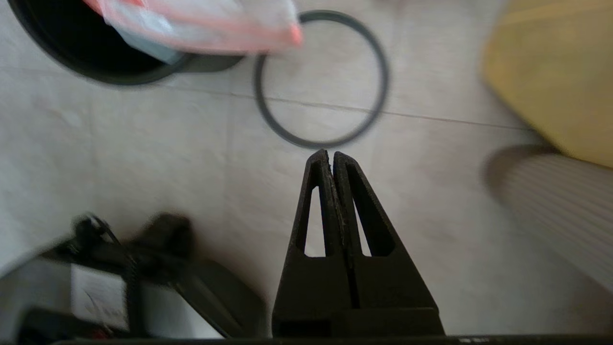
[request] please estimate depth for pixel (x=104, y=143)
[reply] 65.0 cm.
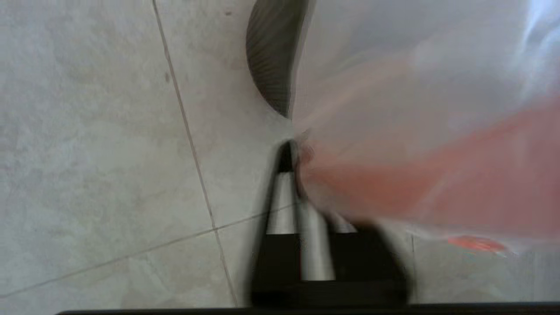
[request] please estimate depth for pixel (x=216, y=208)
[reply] 36.0 cm.
